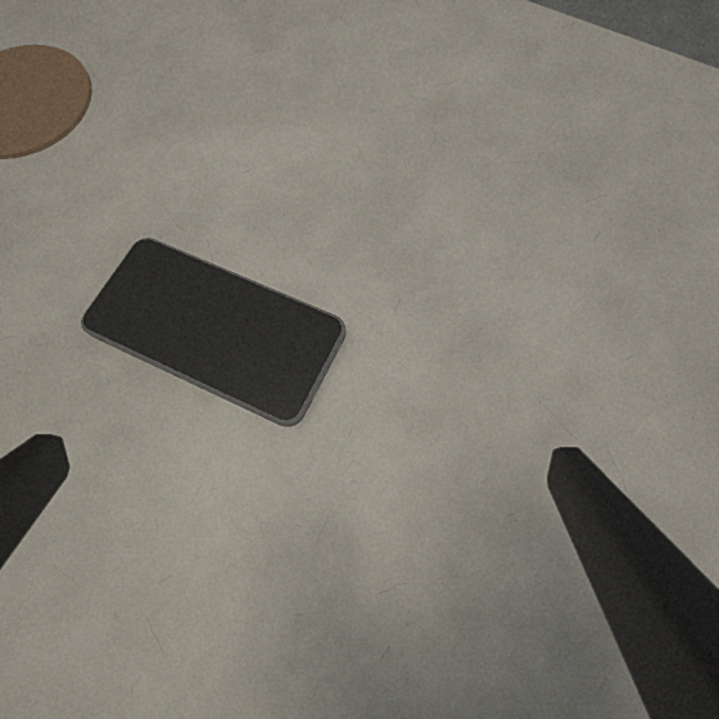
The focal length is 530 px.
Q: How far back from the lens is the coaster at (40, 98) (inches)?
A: Approximately 14.4 in.
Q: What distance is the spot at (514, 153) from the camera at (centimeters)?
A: About 34.3 cm from the camera.
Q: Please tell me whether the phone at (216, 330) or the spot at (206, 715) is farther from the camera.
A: The phone at (216, 330) is further.
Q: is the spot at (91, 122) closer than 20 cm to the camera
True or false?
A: false
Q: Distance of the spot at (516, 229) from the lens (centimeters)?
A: Approximately 32.2 cm.
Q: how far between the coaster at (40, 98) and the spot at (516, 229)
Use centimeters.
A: Looks like 33.7 cm.
